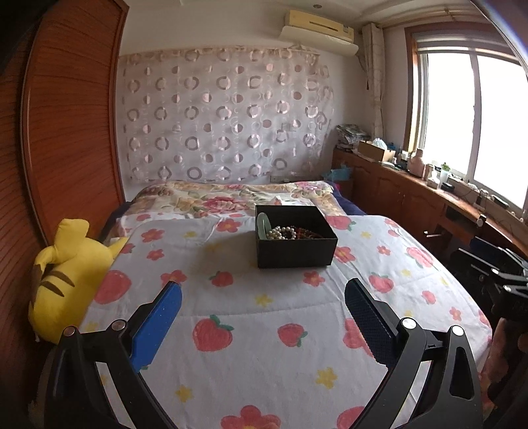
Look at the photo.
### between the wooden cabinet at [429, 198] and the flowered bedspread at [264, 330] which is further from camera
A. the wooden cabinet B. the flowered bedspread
A

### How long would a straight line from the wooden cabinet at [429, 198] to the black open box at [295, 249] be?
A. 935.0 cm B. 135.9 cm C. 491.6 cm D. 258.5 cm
B

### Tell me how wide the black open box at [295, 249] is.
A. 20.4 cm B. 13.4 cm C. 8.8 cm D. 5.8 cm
B

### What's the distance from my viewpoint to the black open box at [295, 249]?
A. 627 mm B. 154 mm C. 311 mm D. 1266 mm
C

